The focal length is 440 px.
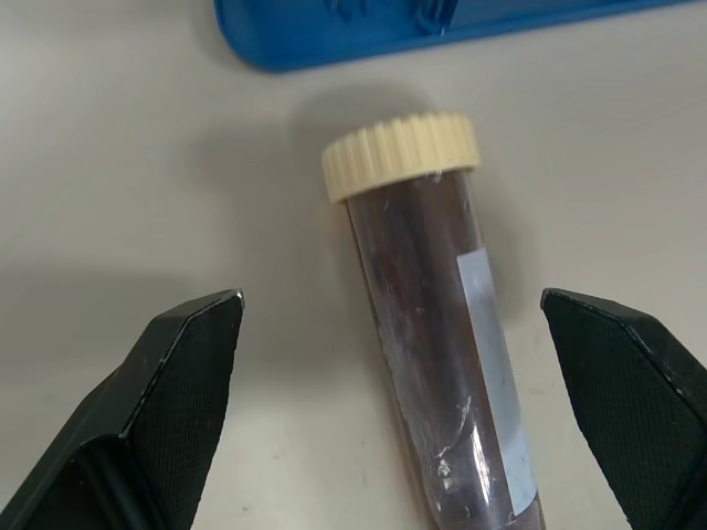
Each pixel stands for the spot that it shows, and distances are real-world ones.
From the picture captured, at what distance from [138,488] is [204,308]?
32 mm

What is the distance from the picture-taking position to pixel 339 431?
11.6 centimetres

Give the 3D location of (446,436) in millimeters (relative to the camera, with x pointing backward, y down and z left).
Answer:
(-98, 38, -21)

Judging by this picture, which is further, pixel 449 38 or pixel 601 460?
pixel 449 38

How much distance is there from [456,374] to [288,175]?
0.217 feet

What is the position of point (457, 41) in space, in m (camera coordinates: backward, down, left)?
(-0.119, -0.062, -0.028)

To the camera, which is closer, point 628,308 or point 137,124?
point 628,308

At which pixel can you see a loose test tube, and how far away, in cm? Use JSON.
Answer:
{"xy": [438, 321], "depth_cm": 9.5}

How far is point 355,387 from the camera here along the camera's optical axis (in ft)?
0.380

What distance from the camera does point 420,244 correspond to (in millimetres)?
95

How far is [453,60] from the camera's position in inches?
4.68

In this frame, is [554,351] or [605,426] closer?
[605,426]

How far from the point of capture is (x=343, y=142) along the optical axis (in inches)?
3.80

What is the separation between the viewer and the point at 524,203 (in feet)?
0.387

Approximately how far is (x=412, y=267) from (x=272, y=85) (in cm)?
6.5

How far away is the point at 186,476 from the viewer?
69 millimetres

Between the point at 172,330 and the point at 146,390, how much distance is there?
13 millimetres

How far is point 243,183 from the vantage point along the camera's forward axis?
0.382 feet
